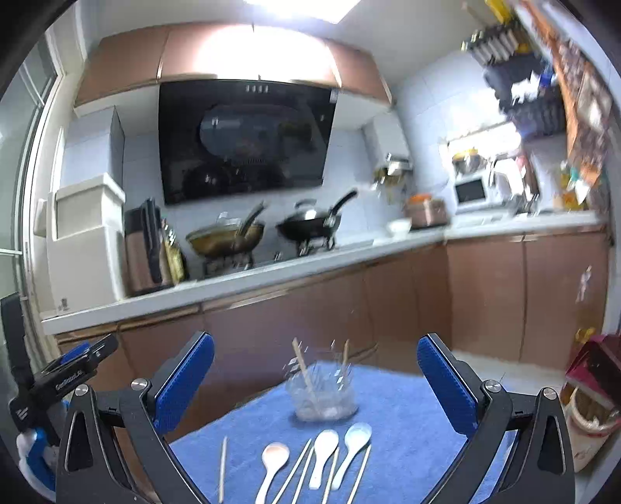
Out of the white microwave seen at 472,192 and the golden wok seen at 225,237, the one further from the camera is the white microwave.
In this image, the depth of the black frying pan seen at 311,225 is roughly 40.0 in.
The spoons seen at 322,454 appear at a camera distance of 13.3 in.
Between the black range hood seen at 245,140 and the white microwave seen at 472,192, the distance is 57.5 in.
The camera sees the black range hood seen at 245,140 at a depth of 35.2 in.
The depth at the jar seen at 322,396 is 17.3 in.
